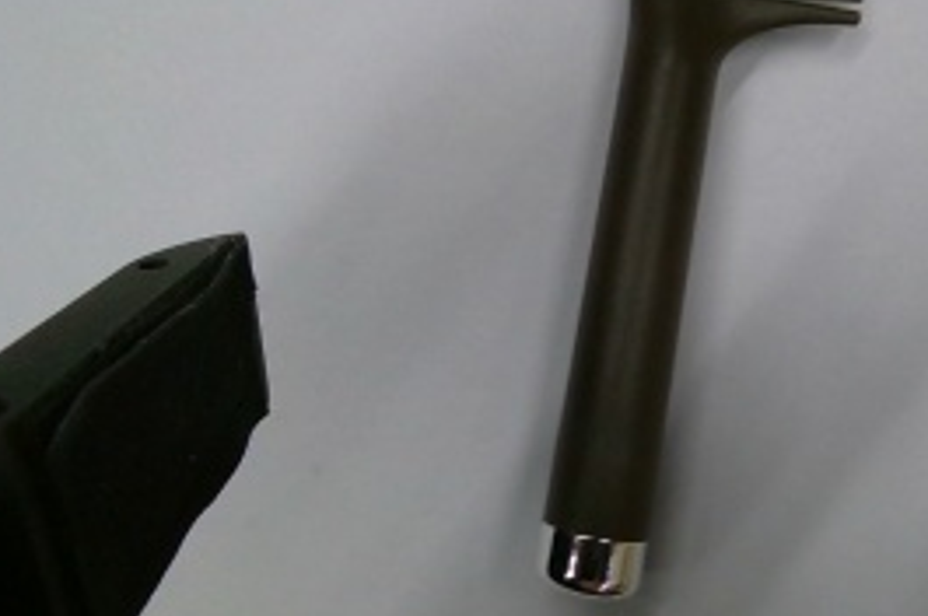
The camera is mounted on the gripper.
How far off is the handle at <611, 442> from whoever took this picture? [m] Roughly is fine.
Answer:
About 0.13m
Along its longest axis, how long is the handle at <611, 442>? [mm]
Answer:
About 103mm
